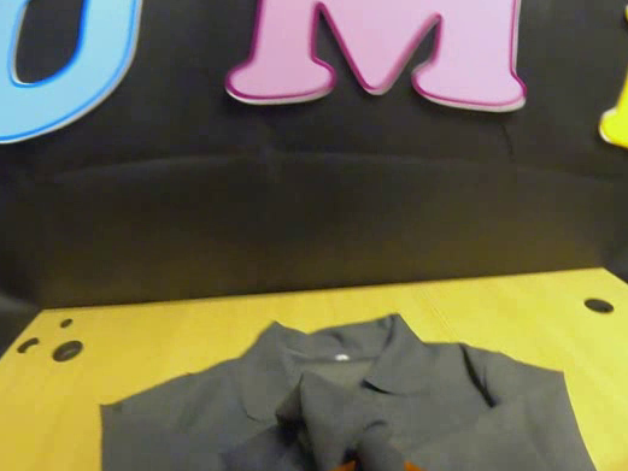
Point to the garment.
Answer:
[178,469]

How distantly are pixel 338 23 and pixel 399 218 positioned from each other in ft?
1.007

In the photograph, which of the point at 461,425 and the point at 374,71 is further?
the point at 374,71

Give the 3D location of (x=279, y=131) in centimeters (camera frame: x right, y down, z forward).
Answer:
(-4.5, -14.2, 45.0)

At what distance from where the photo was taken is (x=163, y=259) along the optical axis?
537mm

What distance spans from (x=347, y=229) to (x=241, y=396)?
29.2cm

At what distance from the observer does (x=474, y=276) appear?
58.9cm

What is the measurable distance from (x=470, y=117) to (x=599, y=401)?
0.426 m

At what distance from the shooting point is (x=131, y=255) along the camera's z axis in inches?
20.81

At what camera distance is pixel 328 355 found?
1.385ft

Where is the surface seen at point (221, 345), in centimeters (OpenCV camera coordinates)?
(-12.6, 15.8, 47.9)

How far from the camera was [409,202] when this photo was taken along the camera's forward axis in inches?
20.16

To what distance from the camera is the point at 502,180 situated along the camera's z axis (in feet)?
1.629

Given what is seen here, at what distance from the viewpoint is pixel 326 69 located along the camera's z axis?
0.411 meters

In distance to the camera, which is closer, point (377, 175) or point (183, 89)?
point (183, 89)

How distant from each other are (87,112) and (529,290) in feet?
2.336

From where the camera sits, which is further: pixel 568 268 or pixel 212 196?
pixel 568 268

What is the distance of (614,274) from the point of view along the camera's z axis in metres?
0.608
